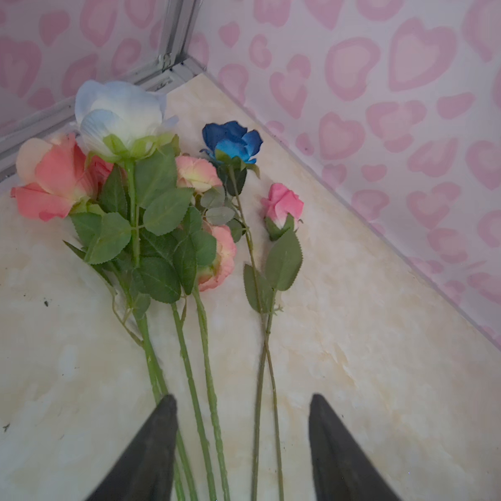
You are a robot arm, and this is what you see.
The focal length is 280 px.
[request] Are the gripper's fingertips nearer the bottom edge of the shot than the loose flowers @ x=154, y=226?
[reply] Yes.
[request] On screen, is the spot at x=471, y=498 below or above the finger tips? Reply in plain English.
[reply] In the shot, the spot at x=471, y=498 is below the finger tips.
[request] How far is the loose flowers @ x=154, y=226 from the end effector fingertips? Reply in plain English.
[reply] The gap from the gripper tips to the loose flowers @ x=154, y=226 is around 187 millimeters.
